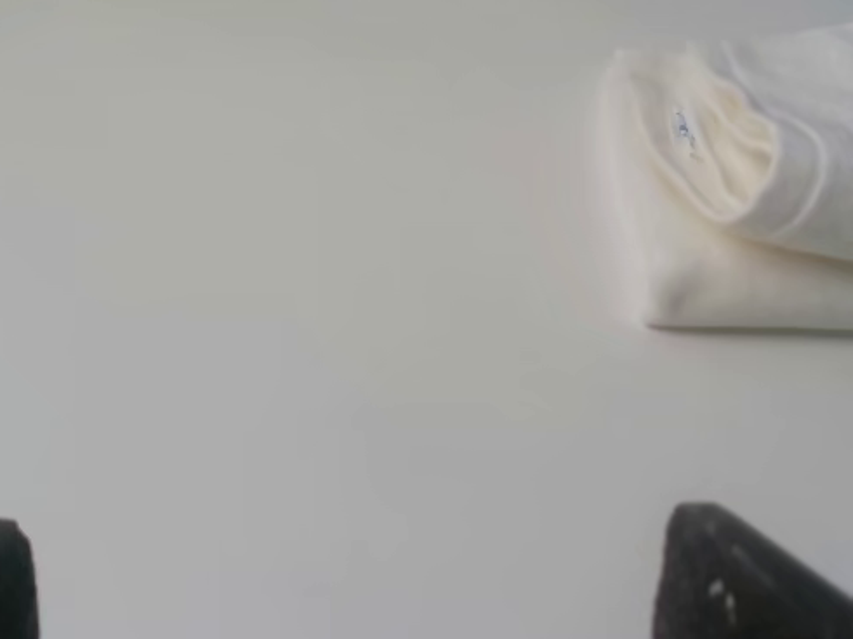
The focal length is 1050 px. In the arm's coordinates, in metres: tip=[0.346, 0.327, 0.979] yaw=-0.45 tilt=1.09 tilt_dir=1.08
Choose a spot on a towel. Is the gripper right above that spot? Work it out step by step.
Towel: at (732, 193)
Spot straight below the gripper: below the image
Gap right in the image ≈ 0.193 m
Gap up in the image ≈ 0.256 m
Image right, in the arm's axes = (cos(yaw), sin(yaw)) = (cos(-0.45), sin(-0.45)) = (0.900, -0.435)
Image up, in the arm's axes = (-sin(yaw), cos(yaw)) = (0.435, 0.900)
Move = gap right × image right + gap up × image up = 0.193 × (0.900, -0.435) + 0.256 × (0.435, 0.900) = (0.285, 0.146) m
New position = tip + move = (0.346, 0.327) + (0.285, 0.146) = (0.631, 0.473) m
Distance to move = √(0.285² + 0.146²) = 0.320 m
Lined up (within 0.02 m)? 0.320 ≥ 0.02, so no
